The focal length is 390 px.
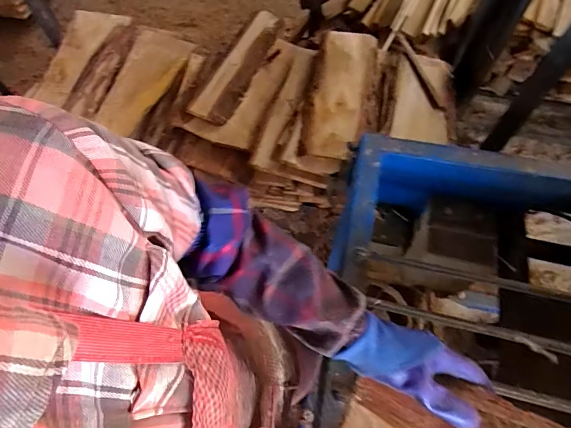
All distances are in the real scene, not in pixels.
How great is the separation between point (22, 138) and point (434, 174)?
714 mm

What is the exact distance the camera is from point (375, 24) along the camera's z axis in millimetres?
1583

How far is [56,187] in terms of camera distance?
6.88 inches

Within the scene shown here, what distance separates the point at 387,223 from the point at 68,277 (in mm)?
806

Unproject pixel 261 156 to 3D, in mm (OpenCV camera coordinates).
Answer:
(-75, -173, 1145)

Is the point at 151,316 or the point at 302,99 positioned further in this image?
the point at 302,99

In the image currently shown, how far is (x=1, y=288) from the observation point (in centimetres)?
15.9

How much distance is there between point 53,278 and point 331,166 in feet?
3.049

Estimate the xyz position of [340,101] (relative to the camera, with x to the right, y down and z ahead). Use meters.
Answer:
(0.160, -0.337, 1.158)

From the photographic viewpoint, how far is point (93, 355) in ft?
0.615

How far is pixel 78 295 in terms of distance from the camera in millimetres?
187

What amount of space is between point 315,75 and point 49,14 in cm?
118.9

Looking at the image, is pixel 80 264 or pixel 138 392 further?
pixel 138 392

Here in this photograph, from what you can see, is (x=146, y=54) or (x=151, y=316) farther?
(x=146, y=54)

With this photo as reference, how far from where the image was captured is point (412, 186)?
2.598 ft

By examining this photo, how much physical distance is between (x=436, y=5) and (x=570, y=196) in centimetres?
125.0

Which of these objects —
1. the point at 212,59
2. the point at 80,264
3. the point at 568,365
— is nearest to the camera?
the point at 80,264

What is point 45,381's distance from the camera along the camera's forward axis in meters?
0.128

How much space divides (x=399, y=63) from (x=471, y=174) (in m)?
0.715

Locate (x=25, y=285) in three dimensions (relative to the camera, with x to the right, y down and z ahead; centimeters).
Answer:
(-11.9, 3.3, 16.8)

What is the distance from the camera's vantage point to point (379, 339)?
41.7cm

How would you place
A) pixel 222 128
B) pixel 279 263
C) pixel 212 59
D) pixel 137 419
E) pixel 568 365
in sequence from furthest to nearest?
pixel 212 59, pixel 222 128, pixel 568 365, pixel 279 263, pixel 137 419

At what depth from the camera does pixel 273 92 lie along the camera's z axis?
1.264 metres
